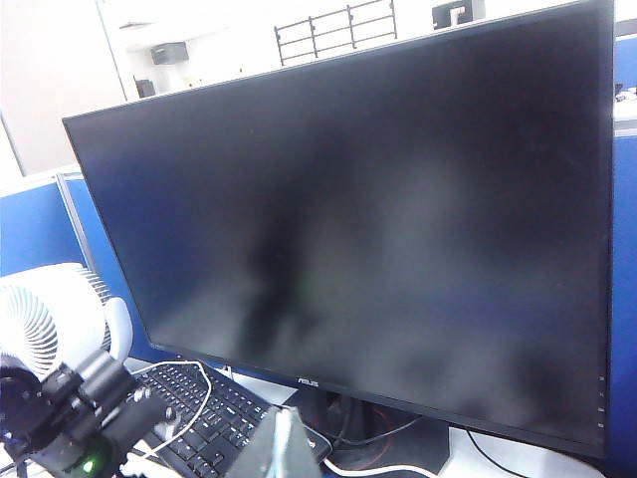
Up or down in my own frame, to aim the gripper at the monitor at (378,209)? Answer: down
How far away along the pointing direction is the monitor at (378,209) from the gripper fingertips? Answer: 10.0 in
